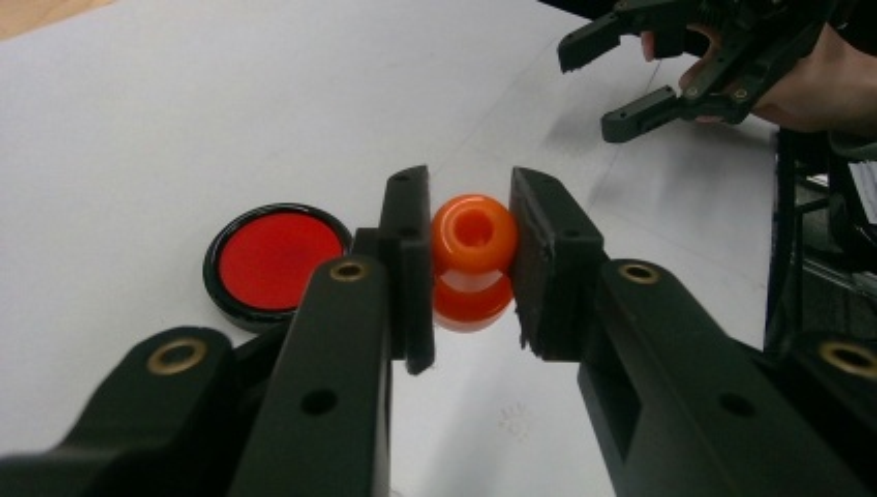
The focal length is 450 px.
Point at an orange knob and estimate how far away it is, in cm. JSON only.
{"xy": [472, 222], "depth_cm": 10.5}
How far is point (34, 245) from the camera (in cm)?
20.9
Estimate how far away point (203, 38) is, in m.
0.329
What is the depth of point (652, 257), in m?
0.258
